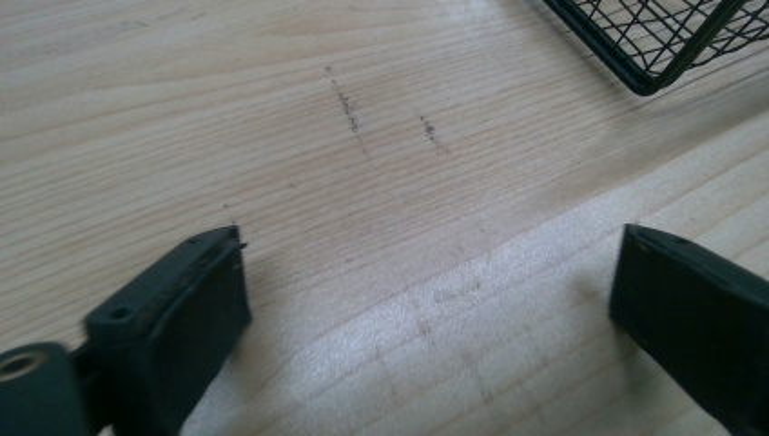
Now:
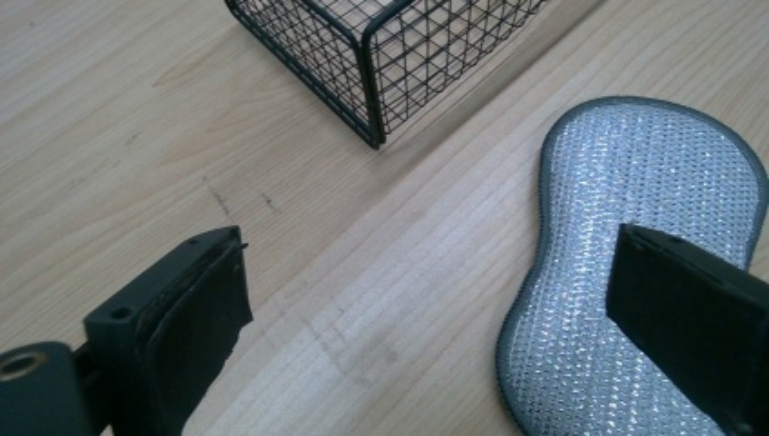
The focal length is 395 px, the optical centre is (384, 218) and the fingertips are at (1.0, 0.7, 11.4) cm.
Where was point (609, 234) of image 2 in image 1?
out of view
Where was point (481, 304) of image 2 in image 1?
out of view
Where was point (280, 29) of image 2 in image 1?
out of view
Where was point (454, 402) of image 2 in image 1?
out of view
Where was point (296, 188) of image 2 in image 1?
[481, 122]
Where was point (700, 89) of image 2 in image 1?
out of view
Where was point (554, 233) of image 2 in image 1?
out of view
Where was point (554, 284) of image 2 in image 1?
out of view
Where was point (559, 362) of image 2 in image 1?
out of view
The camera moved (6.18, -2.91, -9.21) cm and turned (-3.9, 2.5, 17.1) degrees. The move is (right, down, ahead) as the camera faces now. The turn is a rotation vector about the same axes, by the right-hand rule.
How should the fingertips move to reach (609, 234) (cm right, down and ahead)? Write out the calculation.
Same point in image 1: out of view, so can't triangulate
Depth by eye: about 17.5 cm
Right of the camera = (x - centre x) * depth / focal length = (609 - 384) * 17.5 / 395 = 10.0 cm
Down from the camera = (y - centre y) * depth / focal length = (234 - 218) * 17.5 / 395 = 0.7 cm
From the fingertips = (right, down, depth) - fingertips = (10.0, 0.7, 17.5) - (1.0, 0.7, 11.4) = (9.0, 0.0, 6.1) cm
Would closing now pinch that exact spot? no
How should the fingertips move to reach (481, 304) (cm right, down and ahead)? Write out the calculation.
Same point in image 1: out of view, so can't triangulate
Depth by eye: about 18.3 cm
Right of the camera = (x - centre x) * depth / focal length = (481 - 384) * 18.3 / 395 = 4.5 cm
Down from the camera = (y - centre y) * depth / focal length = (304 - 218) * 18.3 / 395 = 4.0 cm
From the fingertips = (right, down, depth) - fingertips = (4.5, 4.0, 18.3) - (1.0, 0.7, 11.4) = (3.5, 3.3, 6.9) cm
Would closing now pinch that exact spot? no
